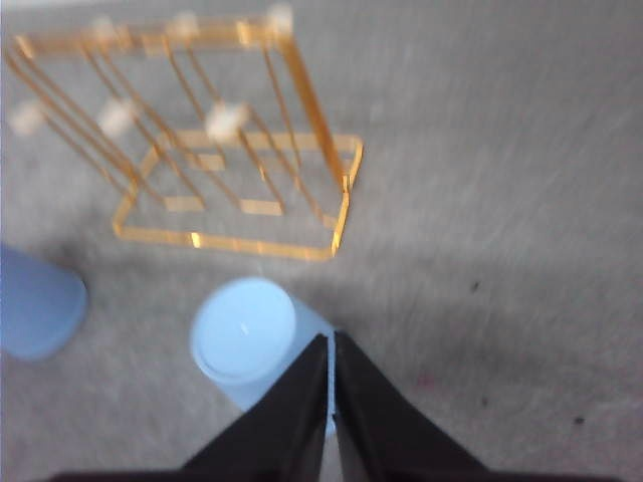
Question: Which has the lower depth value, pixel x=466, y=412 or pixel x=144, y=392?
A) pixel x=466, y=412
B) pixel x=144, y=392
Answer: A

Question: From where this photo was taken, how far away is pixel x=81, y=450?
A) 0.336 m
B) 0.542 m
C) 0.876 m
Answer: A

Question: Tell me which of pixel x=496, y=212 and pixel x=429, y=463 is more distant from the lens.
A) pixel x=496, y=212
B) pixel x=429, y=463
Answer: A

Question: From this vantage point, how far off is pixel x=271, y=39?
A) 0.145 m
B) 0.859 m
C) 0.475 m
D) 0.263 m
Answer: D

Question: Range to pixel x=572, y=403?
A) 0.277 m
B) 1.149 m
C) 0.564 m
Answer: A

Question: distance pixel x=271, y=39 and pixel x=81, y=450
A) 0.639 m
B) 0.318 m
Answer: B

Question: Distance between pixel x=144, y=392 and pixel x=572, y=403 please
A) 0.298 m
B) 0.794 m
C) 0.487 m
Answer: A

